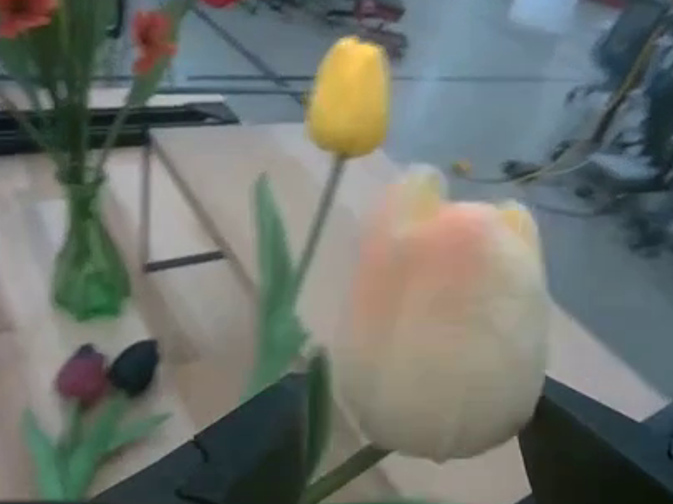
Stretching a string straight from the camera to each, which of the yellow tulip at (347, 121) or the maroon tulip at (82, 382) needs more string?
the maroon tulip
Assuming identical actual sizes, which would cover fewer pixels: the black tulip at (133, 370) or the yellow tulip at (347, 121)?
the black tulip
If something is placed just right of the black tulip at (133, 370) in the picture, is it on the side of the black tulip at (133, 370) that faces the yellow tulip at (347, 121)?
yes
If the maroon tulip at (82, 382) shifted slightly right in the frame, would the horizontal distance between the maroon tulip at (82, 382) and the yellow tulip at (347, 121) shrink?
yes
Splitting the image down the middle, would the left piece hold more or less of the long leaf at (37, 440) than the right piece?
more
Scanning this image left to right, as in English, would you reach the long leaf after or before the centre?
before
